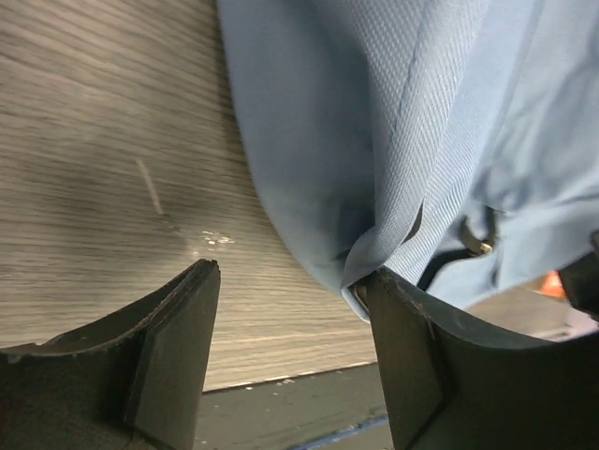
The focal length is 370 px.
Pixel column 91, row 124 has a depth from the camera of 123 millimeters.
The camera's distance to pixel column 215, row 47 comes out to 140 millimeters.
Comparing pixel column 80, row 223 with pixel column 312, row 393, the nearer to the camera is pixel column 80, row 223.
